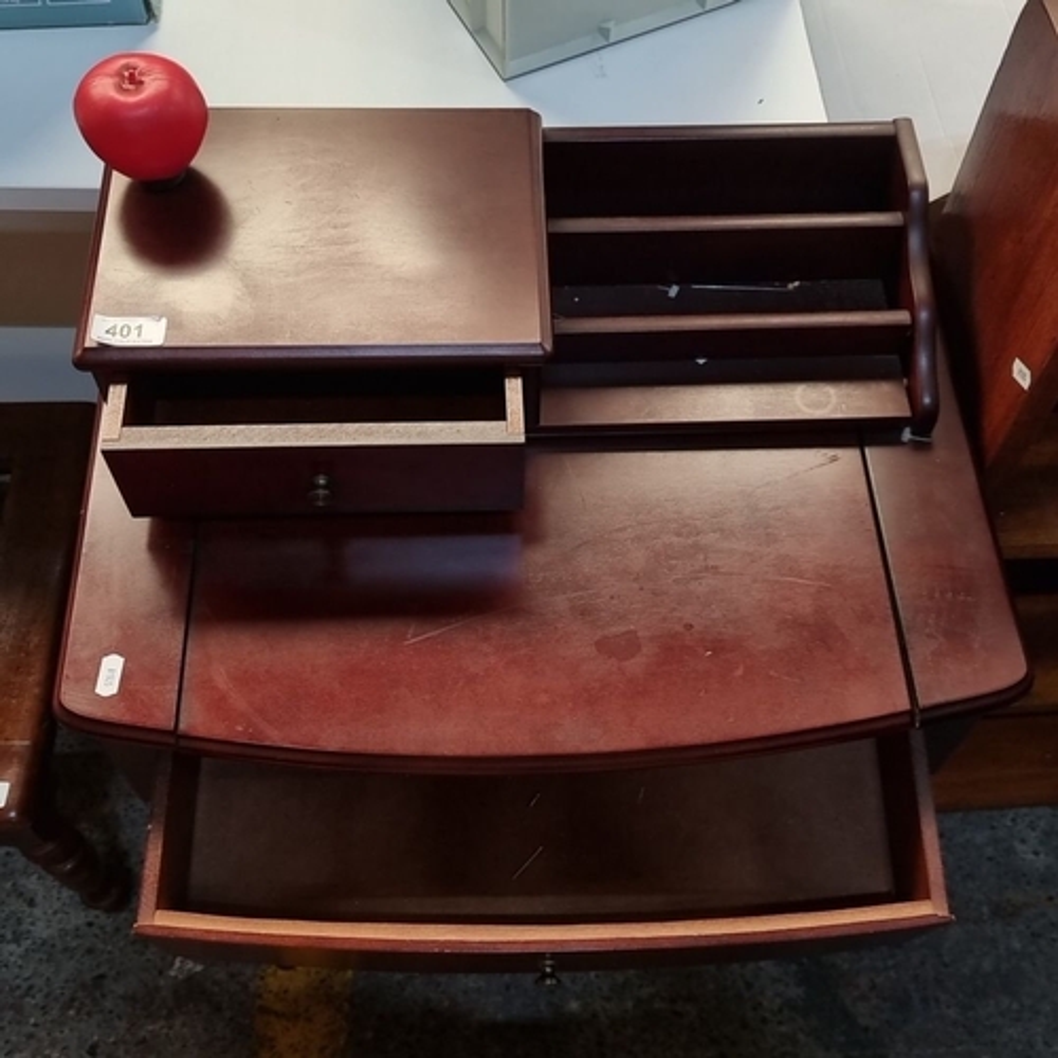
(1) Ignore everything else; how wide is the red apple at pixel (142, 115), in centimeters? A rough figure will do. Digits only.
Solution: 8
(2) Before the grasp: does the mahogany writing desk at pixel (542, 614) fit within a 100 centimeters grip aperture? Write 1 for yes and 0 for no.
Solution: 1
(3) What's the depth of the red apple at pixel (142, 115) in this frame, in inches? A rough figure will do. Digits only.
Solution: 39
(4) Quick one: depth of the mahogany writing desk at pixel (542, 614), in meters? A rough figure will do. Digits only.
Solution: 1.09
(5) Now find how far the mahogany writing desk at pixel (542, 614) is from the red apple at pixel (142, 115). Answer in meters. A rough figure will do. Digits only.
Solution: 0.38
